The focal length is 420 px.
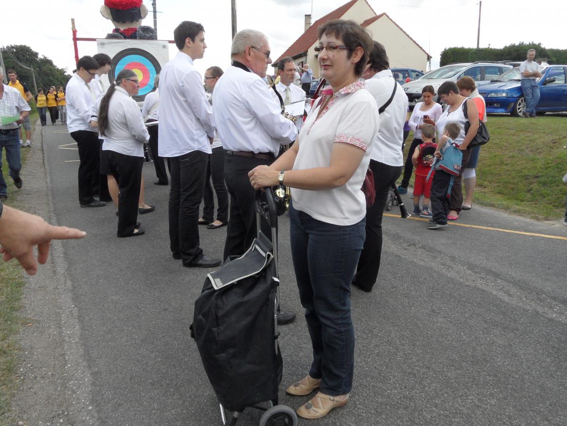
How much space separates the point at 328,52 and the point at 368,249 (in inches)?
80.0

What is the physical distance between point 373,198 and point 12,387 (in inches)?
95.6

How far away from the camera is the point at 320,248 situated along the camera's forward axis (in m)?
2.06

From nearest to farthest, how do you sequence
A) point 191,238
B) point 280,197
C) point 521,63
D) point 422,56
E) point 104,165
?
point 280,197 → point 191,238 → point 104,165 → point 521,63 → point 422,56

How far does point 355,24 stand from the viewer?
6.59 feet

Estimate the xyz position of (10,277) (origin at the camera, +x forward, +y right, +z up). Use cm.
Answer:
(390, -251, -60)

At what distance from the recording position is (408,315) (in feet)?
11.1

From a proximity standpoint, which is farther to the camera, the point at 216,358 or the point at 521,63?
the point at 521,63

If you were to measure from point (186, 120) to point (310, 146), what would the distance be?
7.67 ft

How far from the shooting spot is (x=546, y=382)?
2.59 meters

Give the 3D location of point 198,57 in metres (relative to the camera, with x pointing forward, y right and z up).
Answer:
(4.15, -0.83, 1.52)

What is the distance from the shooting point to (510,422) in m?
2.26

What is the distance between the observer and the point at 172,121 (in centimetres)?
406

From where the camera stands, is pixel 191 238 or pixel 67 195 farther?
pixel 67 195

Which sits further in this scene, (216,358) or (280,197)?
(280,197)

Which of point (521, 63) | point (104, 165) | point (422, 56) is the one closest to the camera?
point (104, 165)

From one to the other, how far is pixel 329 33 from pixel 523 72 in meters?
11.8

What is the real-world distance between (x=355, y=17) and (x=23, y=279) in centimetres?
3898

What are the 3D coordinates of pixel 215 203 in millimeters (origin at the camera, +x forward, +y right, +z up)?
(7149, -1154, 168)

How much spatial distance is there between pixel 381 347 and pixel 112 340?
1897mm

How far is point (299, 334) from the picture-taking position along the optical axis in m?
3.09

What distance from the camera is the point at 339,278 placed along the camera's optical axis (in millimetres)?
2103

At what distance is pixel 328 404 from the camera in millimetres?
2265
